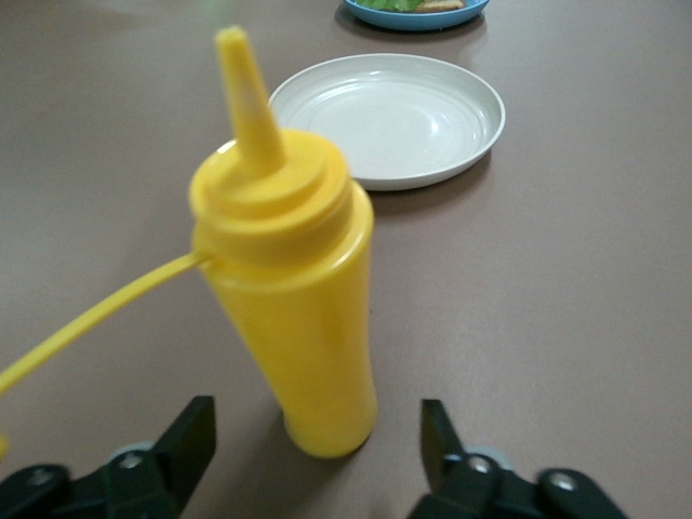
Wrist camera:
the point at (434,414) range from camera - 136 millimetres
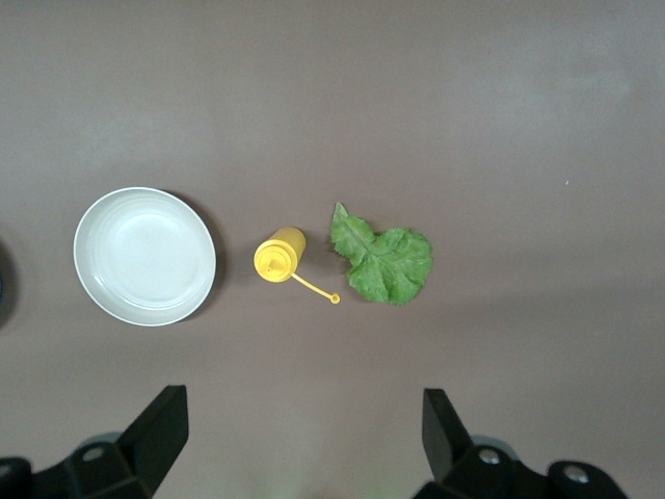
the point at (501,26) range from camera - 520 millimetres
